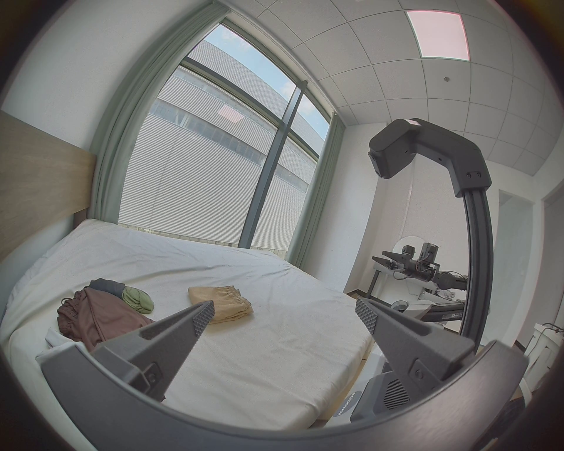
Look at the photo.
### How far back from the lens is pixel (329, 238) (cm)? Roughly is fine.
Around 227 centimeters.

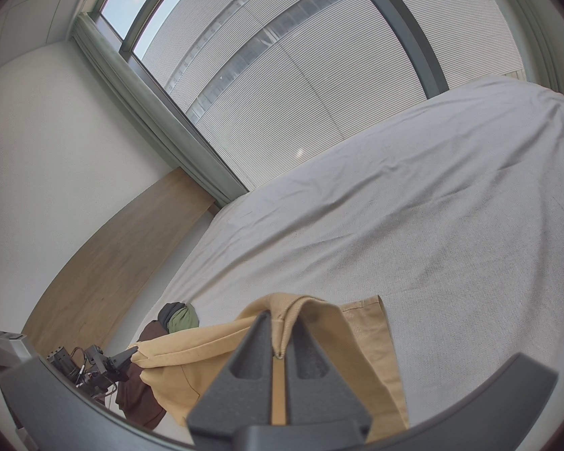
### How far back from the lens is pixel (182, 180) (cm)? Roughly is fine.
Around 116 centimeters.

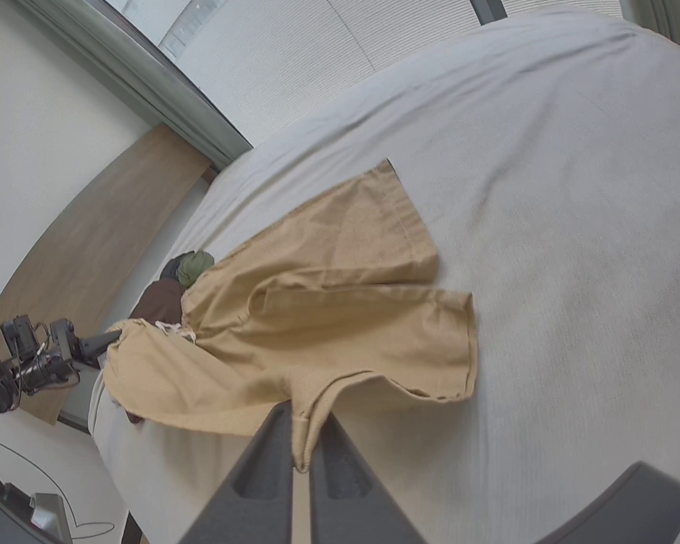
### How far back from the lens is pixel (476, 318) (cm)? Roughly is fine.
Around 18 centimeters.

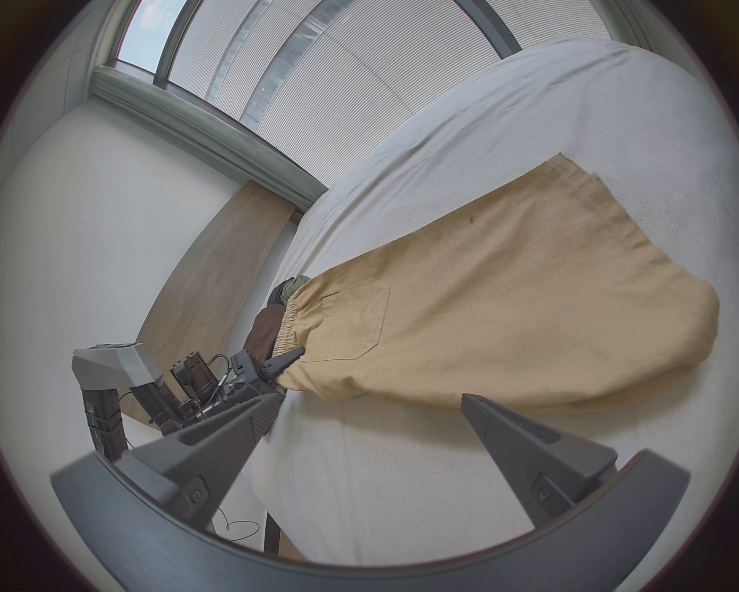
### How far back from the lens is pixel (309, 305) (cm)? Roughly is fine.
Around 35 centimeters.

